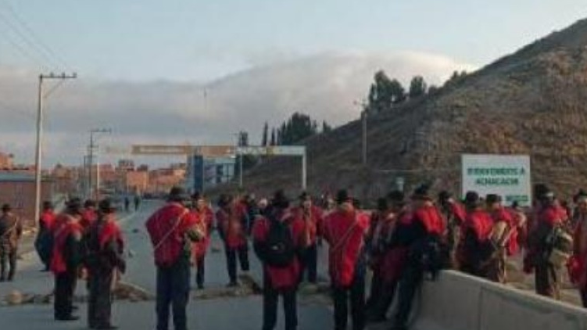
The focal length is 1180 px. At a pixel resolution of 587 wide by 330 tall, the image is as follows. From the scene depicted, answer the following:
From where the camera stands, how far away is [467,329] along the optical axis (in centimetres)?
1141

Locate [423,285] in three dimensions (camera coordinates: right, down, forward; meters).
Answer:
(1.51, 1.40, 13.76)

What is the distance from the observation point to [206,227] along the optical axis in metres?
21.1

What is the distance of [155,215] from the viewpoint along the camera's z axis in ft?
45.1

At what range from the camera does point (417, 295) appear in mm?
14049

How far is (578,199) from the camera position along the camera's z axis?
13.6 metres

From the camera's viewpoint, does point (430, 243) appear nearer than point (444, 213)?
Yes

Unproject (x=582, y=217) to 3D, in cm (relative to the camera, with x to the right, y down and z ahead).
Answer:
(326, 59, 1327)

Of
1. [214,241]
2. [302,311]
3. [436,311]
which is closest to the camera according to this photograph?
[436,311]

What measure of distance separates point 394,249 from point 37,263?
63.7 feet

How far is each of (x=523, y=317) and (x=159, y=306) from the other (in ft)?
16.9

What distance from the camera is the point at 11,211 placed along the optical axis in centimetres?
2400

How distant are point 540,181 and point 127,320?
57.8m

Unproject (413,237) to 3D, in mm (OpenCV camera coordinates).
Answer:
(1383, 836, 13626)

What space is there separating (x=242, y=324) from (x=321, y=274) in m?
8.79

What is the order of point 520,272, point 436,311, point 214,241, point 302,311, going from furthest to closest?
1. point 214,241
2. point 520,272
3. point 302,311
4. point 436,311

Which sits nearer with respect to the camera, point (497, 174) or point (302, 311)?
point (302, 311)

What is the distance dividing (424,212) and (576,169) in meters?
63.2

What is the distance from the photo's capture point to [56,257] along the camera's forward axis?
15228 millimetres

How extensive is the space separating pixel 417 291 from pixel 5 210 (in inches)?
473

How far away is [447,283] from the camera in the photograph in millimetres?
12543

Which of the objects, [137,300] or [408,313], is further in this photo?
[137,300]

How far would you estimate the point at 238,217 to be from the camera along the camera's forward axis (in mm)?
23694
